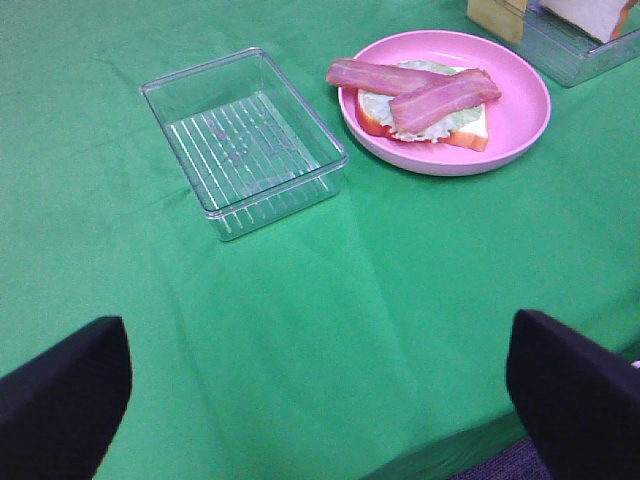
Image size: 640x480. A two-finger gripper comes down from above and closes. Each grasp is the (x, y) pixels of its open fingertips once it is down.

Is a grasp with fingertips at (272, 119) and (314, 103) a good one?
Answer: Yes

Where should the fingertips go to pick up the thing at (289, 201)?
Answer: [[272, 118], [314, 104]]

